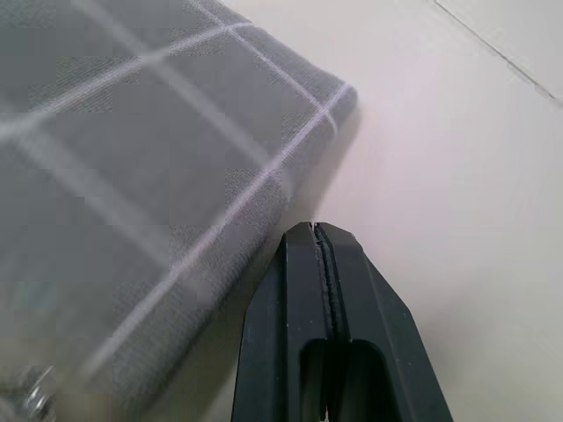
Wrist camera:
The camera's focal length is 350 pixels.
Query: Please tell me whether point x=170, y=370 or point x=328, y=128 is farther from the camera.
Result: Point x=328, y=128
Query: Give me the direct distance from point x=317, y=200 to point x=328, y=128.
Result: Approximately 2.3 centimetres
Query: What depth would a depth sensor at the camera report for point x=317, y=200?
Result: Approximately 11.4 centimetres
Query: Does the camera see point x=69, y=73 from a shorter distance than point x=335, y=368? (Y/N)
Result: N
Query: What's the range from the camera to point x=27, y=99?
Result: Approximately 7.4 centimetres
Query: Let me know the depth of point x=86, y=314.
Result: Approximately 6.3 centimetres
